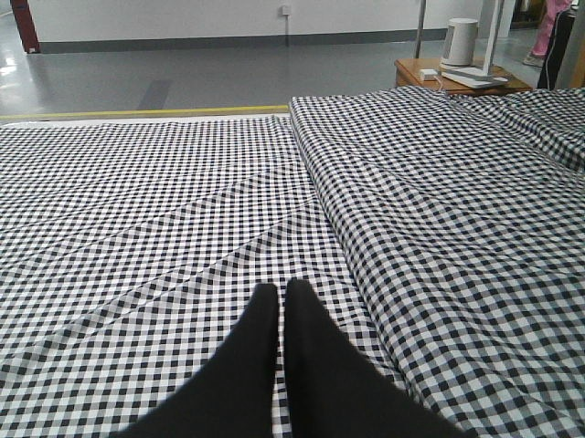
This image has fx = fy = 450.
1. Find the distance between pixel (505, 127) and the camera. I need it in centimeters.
125.6 cm, roughly.
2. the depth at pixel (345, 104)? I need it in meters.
Somewhere near 1.357 m.
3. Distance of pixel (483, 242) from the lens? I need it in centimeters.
Depth: 72.5 cm.
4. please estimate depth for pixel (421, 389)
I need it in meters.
The depth is 0.530 m.
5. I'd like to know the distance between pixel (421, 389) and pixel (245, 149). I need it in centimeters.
Straight line: 88.1 cm.
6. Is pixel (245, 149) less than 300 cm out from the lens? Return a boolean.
True
